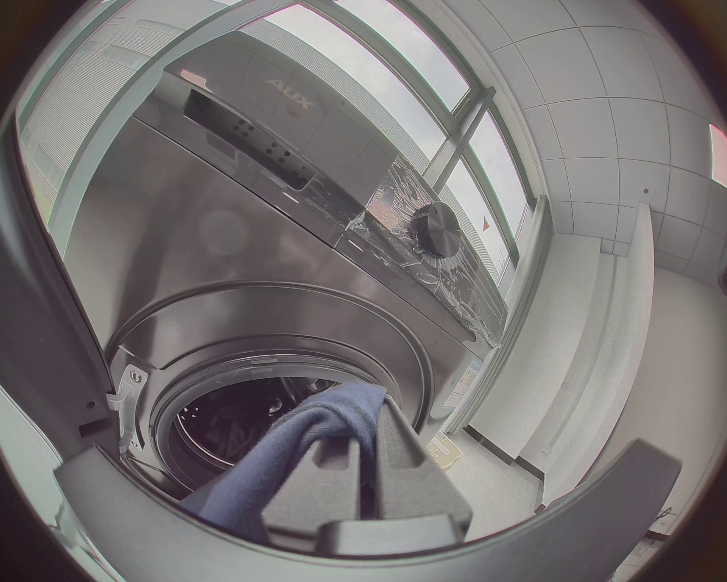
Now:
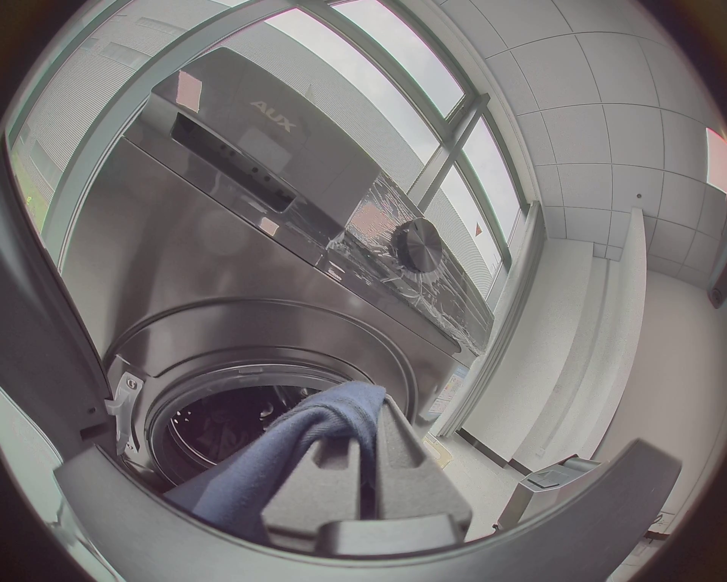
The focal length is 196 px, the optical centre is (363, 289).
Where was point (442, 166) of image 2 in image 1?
[448, 161]
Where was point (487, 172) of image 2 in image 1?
[493, 166]
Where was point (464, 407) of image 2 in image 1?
[472, 403]
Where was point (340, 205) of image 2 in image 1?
[360, 184]
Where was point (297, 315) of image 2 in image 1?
[314, 300]
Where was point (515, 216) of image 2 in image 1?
[522, 210]
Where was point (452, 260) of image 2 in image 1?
[469, 247]
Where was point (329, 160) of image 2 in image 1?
[348, 139]
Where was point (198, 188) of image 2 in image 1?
[211, 165]
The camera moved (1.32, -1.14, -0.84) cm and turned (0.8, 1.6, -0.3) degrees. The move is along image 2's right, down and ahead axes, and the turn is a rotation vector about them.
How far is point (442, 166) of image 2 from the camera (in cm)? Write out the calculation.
In image 1: (448, 161)
Lens distortion: too large to triangulate
Depth ≈ 106.1 cm
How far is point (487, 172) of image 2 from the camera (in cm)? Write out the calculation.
In image 1: (493, 166)
Lens distortion: too large to triangulate
Depth ≈ 147.7 cm
